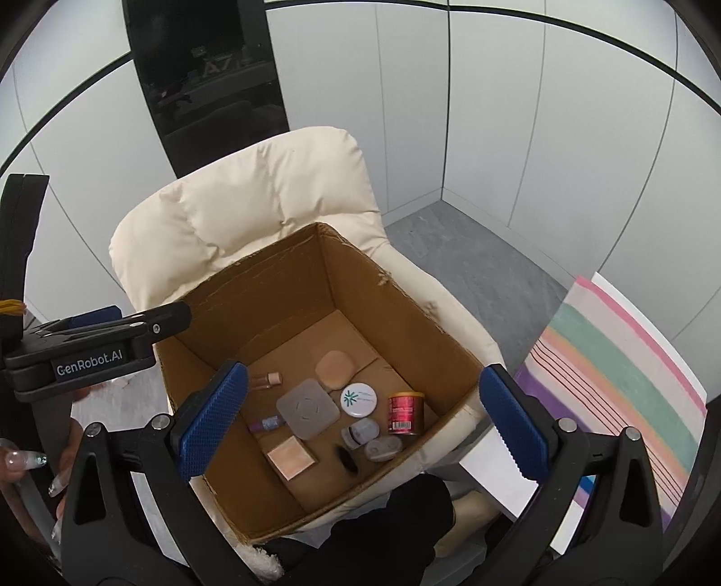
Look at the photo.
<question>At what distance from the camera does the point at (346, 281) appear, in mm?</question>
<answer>Seen from the camera, the point at (346, 281) lies at a depth of 410 mm.</answer>
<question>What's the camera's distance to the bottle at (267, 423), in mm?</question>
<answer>Relative to the camera, the bottle at (267, 423) sits at a depth of 385 mm.</answer>
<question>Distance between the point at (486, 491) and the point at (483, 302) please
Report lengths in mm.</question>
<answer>The point at (486, 491) and the point at (483, 302) are 809 mm apart.</answer>
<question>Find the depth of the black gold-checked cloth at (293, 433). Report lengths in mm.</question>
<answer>I can't tell, because I don't see any black gold-checked cloth.</answer>
